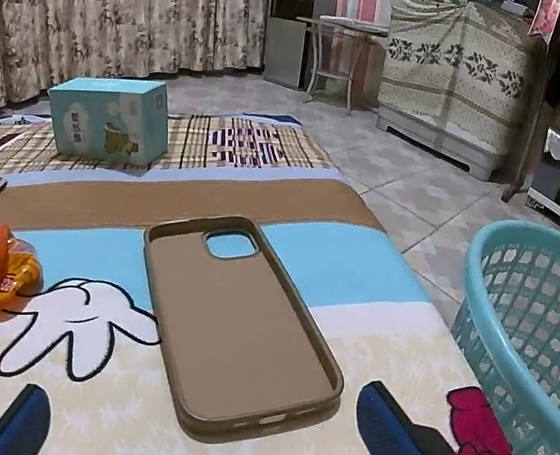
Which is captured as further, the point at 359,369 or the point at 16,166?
the point at 16,166

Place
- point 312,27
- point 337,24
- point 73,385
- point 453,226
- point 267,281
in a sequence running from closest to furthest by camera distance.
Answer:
point 73,385 < point 267,281 < point 453,226 < point 337,24 < point 312,27

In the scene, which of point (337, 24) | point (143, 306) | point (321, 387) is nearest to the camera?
point (321, 387)

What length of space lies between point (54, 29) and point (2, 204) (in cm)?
228.8

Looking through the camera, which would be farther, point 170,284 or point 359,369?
point 170,284

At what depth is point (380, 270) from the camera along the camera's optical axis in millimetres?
263

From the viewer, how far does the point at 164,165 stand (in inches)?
13.78

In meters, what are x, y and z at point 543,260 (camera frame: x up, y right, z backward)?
(-0.023, 0.260, -0.331)

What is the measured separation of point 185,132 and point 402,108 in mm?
1937

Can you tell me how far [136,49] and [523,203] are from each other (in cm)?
245.9

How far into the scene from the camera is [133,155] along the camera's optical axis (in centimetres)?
34.3

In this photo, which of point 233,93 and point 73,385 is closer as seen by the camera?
point 73,385

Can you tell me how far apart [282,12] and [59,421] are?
3009mm

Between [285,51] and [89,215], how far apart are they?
2800mm

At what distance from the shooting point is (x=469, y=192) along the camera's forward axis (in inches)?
67.59

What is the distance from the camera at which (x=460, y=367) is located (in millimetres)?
199

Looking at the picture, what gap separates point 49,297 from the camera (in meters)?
0.193

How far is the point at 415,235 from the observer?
129.5 cm

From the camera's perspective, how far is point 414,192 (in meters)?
1.591

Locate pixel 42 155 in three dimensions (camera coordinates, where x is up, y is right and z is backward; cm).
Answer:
(8.0, -23.5, -35.2)

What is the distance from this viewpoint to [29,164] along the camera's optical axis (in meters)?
0.328

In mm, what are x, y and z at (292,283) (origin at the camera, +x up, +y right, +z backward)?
(-31, 7, -224)

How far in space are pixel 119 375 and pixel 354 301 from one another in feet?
0.453
